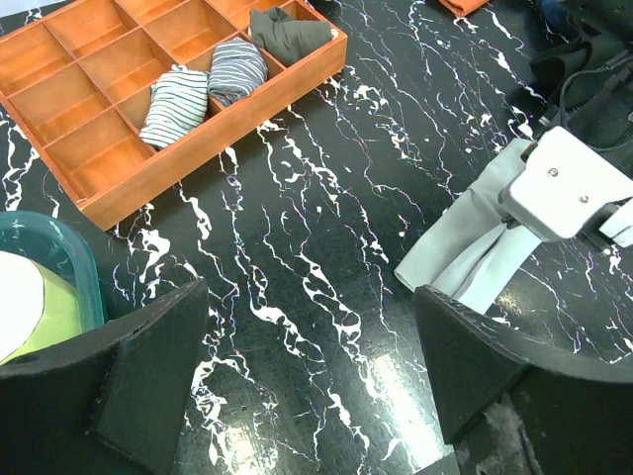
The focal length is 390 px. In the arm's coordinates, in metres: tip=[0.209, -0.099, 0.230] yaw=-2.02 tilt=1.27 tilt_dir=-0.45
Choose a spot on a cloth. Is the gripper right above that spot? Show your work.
Cloth: pixel (289, 39)
Going straight down, the gripper lands at: (313, 358)
Offset right in the image ~ -0.033 m
Offset up in the image ~ 0.344 m
Image right, in the arm's axes = (cos(yaw), sin(yaw)) = (cos(-2.02), sin(-2.02)) = (-0.434, -0.901)
Image up, in the arm's axes = (-sin(yaw), cos(yaw)) = (0.901, -0.434)
Move = offset right * image right + offset up * image up = -0.033 * (-0.434, -0.901) + 0.344 * (0.901, -0.434) = (0.324, -0.120) m
New position = tip + move = (0.209, -0.099) + (0.324, -0.120) = (0.533, -0.219) m
Length of the move = sqrt(0.324**2 + (-0.120)**2) = 0.346 m
Lined up (within 0.02 m)? 0.346 >= 0.02, so no
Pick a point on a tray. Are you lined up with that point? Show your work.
Tray: pixel (80, 68)
Going straight down, the gripper lands at: (313, 358)
Offset right in the image ~ -0.267 m
Offset up in the image ~ 0.305 m
Image right, in the arm's axes = (cos(yaw), sin(yaw)) = (cos(-2.02), sin(-2.02)) = (-0.434, -0.901)
Image up, in the arm's axes = (-sin(yaw), cos(yaw)) = (0.901, -0.434)
Move = offset right * image right + offset up * image up = -0.267 * (-0.434, -0.901) + 0.305 * (0.901, -0.434) = (0.391, 0.108) m
New position = tip + move = (0.209, -0.099) + (0.391, 0.108) = (0.600, 0.009) m
Length of the move = sqrt(0.391**2 + 0.108**2) = 0.406 m
Lined up (within 0.02 m)? 0.406 >= 0.02, so no
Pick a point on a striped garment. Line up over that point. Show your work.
Striped garment: pixel (179, 94)
Going straight down, the gripper lands at: (313, 358)
Offset right in the image ~ -0.141 m
Offset up in the image ~ 0.251 m
Image right, in the arm's axes = (cos(yaw), sin(yaw)) = (cos(-2.02), sin(-2.02)) = (-0.434, -0.901)
Image up, in the arm's axes = (-sin(yaw), cos(yaw)) = (0.901, -0.434)
Move = offset right * image right + offset up * image up = -0.141 * (-0.434, -0.901) + 0.251 * (0.901, -0.434) = (0.287, 0.018) m
New position = tip + move = (0.209, -0.099) + (0.287, 0.018) = (0.496, -0.081) m
Length of the move = sqrt(0.287**2 + 0.018**2) = 0.288 m
Lined up before moving (within 0.02 m)? 0.288 >= 0.02, so no
